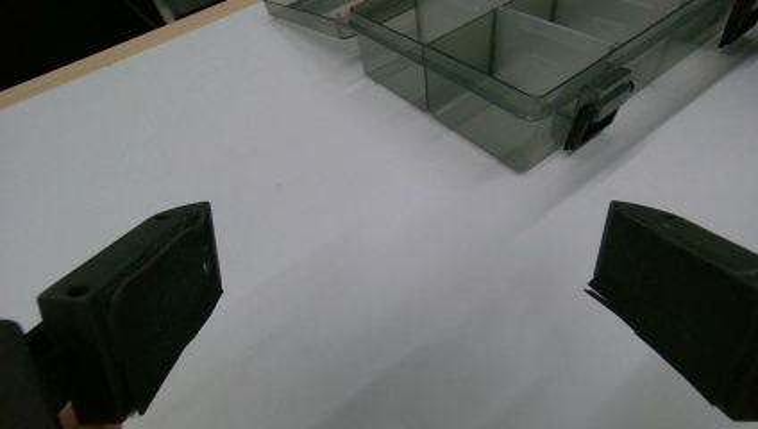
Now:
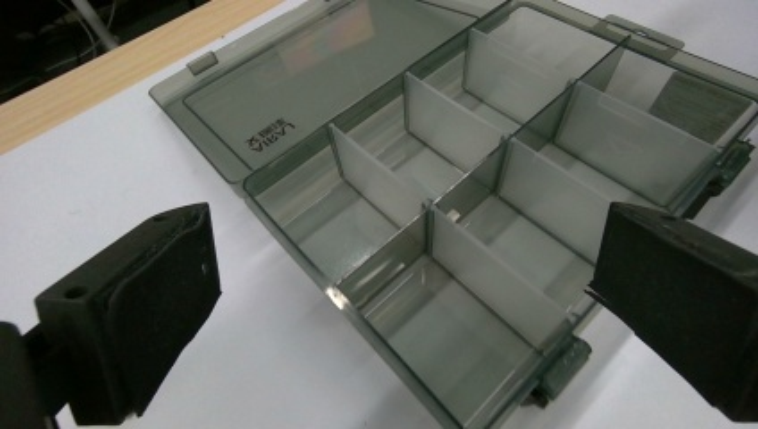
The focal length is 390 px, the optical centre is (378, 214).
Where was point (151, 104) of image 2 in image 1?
[263, 15]
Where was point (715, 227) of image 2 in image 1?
[754, 54]
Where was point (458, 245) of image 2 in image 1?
[520, 38]
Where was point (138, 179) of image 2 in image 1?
[253, 54]
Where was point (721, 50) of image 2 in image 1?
out of view
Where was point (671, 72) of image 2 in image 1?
out of view
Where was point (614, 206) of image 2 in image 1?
on the gripper
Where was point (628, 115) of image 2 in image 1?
out of view
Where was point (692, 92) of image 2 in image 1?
out of view
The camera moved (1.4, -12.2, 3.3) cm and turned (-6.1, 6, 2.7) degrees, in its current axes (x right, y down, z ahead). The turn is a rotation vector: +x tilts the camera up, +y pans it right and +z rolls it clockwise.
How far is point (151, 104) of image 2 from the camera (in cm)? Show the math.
In image 1: (263, 15)
Lens distortion: small
With the camera's turn undone = (263, 15) rotated by (6.1, -6, -2.7) degrees = (196, -43)
Disparity in y = -43 − 104 = -147 px
Pixels from centre = -43 − 214 = -257 px
Depth = (focal length × move down − pixels from centre × move ahead) / disparity = (390 × (-12.2) − (-257) × 3.3) / (-147) = (-4758 − (-848.1)) / (-147) = -3909.9 / (-147) = 26.6 cm
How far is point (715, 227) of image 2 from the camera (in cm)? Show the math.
In image 1: (754, 54)
Lens distortion: small
With the camera's turn undone = (754, 54) rotated by (6.1, -6, -2.7) degrees = (690, 4)
Disparity in y = 4 − 227 = -223 px
Pixels from centre = 4 − 214 = -210 px
Depth = (focal length × move down − pixels from centre × move ahead) / disparity = (390 × (-12.2) − (-210) × 3.3) / (-223) = (-4758 − (-693)) / (-223) = -4065 / (-223) = 18.2 cm
